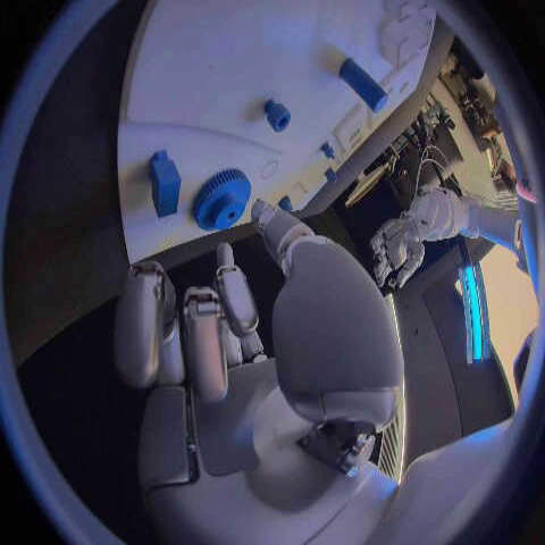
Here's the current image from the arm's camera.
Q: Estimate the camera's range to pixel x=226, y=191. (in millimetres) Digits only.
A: 123
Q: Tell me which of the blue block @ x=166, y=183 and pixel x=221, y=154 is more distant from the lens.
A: pixel x=221, y=154
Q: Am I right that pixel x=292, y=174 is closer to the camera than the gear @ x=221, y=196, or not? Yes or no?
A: No
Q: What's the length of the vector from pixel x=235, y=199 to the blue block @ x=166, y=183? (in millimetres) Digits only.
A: 75
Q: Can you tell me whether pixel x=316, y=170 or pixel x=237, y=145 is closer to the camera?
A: pixel x=237, y=145
